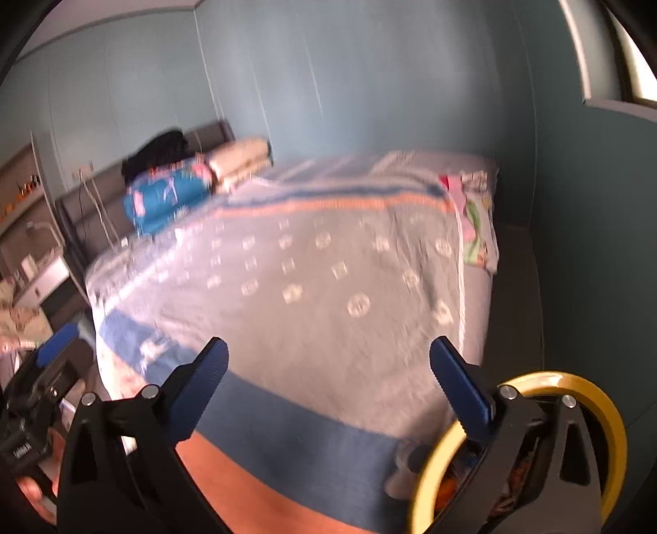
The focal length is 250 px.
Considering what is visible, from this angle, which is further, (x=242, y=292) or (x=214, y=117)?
(x=214, y=117)

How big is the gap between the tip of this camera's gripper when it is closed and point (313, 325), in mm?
332

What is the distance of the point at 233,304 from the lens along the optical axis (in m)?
0.560

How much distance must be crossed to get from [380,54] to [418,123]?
0.540 meters

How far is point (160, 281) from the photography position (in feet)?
2.509

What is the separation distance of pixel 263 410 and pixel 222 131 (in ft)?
8.752

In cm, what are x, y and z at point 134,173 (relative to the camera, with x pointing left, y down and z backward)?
(132.2, -62.9, -123.6)

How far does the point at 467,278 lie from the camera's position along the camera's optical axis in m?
0.457

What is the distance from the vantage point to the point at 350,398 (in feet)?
1.019

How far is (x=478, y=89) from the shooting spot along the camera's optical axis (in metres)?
1.003

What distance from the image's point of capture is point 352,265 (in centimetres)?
56.9

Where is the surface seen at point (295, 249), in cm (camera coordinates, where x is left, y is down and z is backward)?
(9.5, -4.6, -68.6)

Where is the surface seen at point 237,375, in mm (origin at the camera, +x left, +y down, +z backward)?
(158, 185, -381)

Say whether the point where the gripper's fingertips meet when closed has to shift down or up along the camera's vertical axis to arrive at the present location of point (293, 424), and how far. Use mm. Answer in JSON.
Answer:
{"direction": "down", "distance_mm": 175}

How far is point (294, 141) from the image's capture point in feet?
6.327

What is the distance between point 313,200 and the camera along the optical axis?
0.911 metres

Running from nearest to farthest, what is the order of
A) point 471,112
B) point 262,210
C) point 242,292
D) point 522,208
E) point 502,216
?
point 242,292 < point 262,210 < point 471,112 < point 522,208 < point 502,216

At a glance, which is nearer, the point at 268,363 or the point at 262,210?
the point at 268,363

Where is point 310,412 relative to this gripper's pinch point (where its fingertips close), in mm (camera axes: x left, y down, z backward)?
(29, 161, -173)

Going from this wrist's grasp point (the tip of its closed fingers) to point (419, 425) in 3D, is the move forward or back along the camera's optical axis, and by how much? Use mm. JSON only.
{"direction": "forward", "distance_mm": 123}

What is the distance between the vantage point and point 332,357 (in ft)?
1.255

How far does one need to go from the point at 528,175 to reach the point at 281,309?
5.215 ft

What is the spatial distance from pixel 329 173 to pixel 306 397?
131.4 cm

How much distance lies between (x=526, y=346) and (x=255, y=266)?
3.297ft

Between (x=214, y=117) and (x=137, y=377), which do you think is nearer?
(x=137, y=377)

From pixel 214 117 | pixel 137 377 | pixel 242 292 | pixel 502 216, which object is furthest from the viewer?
pixel 214 117

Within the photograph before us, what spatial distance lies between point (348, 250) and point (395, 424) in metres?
0.420
